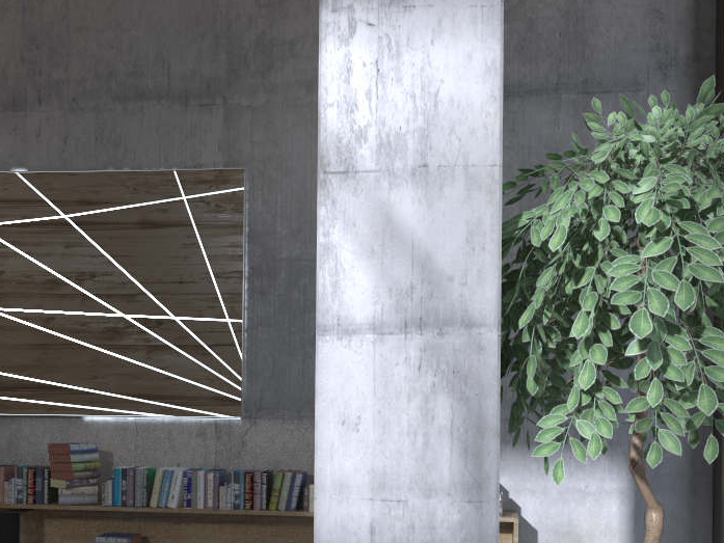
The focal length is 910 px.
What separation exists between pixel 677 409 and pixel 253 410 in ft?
12.8

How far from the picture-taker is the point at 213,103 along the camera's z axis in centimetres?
575

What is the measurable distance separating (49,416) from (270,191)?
6.46ft

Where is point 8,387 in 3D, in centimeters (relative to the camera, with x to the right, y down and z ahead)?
(-219, 72, 560)

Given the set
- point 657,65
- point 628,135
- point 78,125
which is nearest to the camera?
point 628,135

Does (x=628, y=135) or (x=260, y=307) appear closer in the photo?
(x=628, y=135)

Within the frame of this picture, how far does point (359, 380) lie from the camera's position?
78.6 inches

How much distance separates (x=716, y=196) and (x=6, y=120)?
5041 mm

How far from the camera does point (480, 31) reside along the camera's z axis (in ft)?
6.78

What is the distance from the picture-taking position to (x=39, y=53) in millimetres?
5950

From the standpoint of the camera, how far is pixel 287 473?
16.8ft

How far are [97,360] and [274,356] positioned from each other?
110 centimetres

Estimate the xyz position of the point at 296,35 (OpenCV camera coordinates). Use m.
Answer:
(-0.40, -1.41, 5.74)

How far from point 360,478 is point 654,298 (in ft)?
2.37

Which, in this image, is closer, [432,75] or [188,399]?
[432,75]

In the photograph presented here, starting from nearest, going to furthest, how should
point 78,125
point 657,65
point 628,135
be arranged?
point 628,135, point 657,65, point 78,125

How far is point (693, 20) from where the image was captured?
5.44m

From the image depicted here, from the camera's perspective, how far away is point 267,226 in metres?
5.61

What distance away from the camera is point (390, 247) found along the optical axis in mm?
2027

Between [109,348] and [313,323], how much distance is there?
1267mm

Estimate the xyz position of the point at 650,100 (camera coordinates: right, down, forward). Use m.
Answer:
(0.66, -0.39, 2.15)

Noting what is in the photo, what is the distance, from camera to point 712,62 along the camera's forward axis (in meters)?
5.39

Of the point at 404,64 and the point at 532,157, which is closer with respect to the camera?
the point at 404,64
